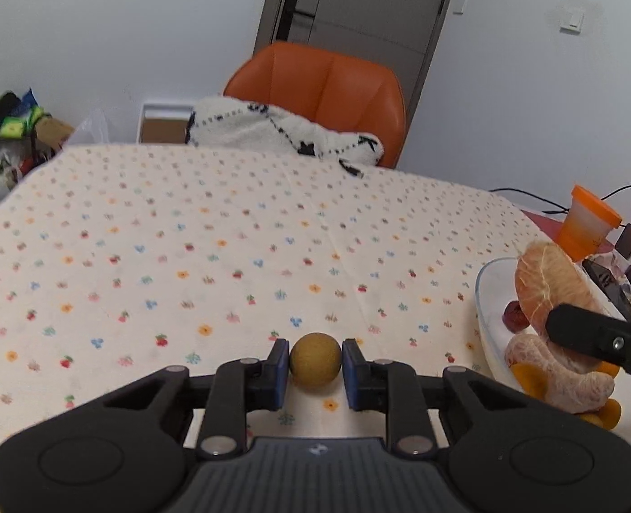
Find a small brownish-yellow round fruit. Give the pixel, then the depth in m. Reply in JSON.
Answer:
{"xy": [315, 362], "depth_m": 0.143}

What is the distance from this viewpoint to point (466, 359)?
200 millimetres

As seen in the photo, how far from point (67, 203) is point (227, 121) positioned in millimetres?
528

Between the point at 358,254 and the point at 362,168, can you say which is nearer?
the point at 358,254

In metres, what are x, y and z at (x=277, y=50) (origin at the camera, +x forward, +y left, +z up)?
(0.775, 0.103, 0.552)

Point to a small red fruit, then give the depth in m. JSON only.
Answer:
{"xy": [512, 315], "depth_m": 0.220}

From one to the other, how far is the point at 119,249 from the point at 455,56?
1624mm

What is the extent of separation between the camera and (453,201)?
0.444m

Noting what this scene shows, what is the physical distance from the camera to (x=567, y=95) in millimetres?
758

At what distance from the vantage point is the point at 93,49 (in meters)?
1.064

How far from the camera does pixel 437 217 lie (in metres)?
0.378

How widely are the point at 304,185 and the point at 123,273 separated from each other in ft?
0.723

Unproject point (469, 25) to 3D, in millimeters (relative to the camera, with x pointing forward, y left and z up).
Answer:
(1156, -700, 1070)

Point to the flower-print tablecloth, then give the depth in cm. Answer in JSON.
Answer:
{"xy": [212, 254], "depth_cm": 23.0}

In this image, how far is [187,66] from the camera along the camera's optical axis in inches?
49.93

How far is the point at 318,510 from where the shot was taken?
0.042m

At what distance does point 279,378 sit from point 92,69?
5.597 ft

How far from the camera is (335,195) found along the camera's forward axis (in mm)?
356

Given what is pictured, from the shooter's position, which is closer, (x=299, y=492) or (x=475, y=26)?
(x=299, y=492)

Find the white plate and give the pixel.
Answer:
(487,300)

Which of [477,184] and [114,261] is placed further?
[477,184]

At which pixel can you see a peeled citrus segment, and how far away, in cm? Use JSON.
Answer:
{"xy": [546, 282], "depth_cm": 13.2}
